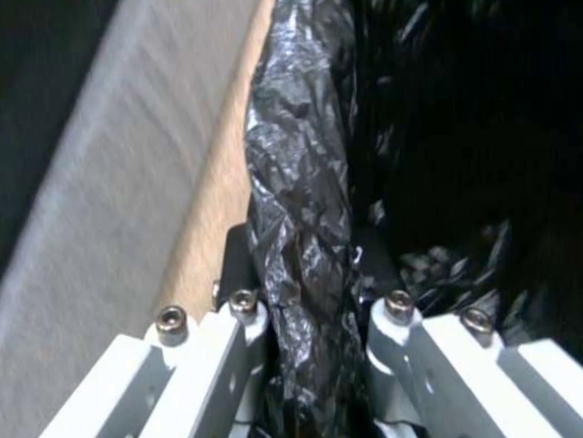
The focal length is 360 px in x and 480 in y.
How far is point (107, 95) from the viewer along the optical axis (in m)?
0.323

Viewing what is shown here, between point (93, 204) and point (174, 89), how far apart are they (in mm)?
140

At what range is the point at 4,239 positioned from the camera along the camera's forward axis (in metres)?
0.259

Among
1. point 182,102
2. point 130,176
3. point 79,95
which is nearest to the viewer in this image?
point 79,95

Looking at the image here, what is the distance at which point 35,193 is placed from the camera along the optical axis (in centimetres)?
27.8

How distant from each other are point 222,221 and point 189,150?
80 mm

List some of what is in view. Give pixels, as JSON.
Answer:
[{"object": "crinkly black bag", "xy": [296, 179]}]

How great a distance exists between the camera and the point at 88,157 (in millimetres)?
313

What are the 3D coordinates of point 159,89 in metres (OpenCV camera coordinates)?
(-0.145, -0.106, 0.383)

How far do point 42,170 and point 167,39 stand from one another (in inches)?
6.64

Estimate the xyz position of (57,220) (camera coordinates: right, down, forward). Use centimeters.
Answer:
(-20.1, 0.1, 29.3)

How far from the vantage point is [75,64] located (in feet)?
0.973

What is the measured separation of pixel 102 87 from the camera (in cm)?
31.9

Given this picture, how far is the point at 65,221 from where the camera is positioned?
29.9 centimetres

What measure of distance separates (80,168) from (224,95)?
24.3 cm

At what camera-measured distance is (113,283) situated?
1.167 ft

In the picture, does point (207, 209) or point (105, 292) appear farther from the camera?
point (207, 209)

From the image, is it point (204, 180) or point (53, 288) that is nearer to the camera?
point (53, 288)
